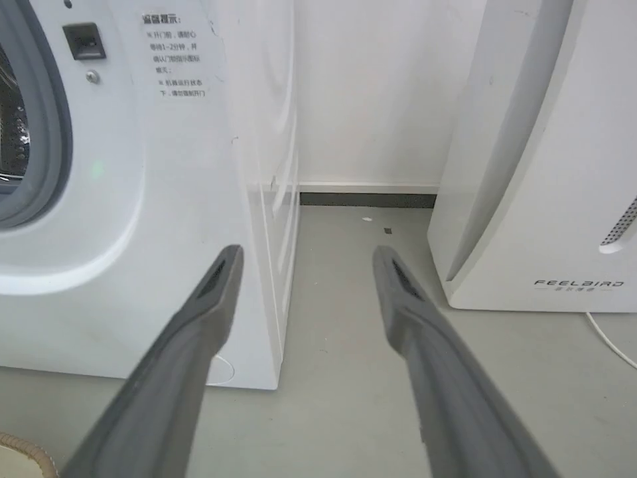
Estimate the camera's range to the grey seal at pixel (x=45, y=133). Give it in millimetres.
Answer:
243
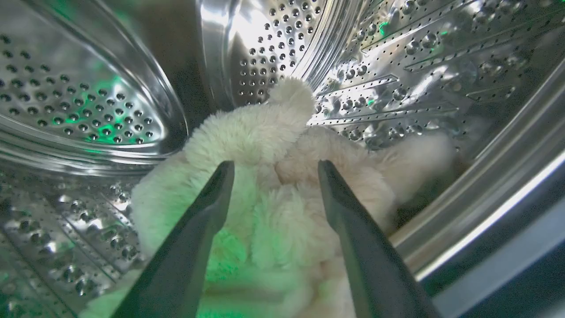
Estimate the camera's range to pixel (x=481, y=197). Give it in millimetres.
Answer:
101
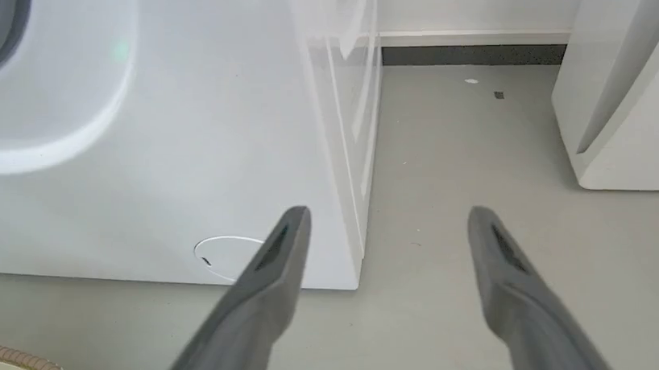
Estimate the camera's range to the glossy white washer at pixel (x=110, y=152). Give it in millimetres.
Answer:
328
